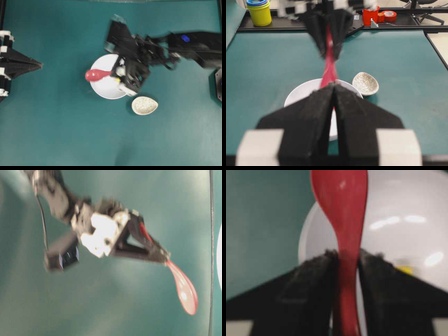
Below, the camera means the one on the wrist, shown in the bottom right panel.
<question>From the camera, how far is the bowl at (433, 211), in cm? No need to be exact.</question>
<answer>Maybe 30 cm.</answer>
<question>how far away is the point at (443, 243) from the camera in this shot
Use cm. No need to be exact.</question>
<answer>It's 31 cm away.</answer>
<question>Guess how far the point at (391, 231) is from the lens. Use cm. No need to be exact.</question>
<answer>About 32 cm.</answer>
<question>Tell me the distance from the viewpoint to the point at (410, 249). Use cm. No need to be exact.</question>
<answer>About 32 cm from the camera.</answer>
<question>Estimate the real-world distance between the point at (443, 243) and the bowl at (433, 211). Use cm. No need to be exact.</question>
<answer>Somewhere around 3 cm.</answer>
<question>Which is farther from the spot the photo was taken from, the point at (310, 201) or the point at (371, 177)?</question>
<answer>the point at (310, 201)</answer>
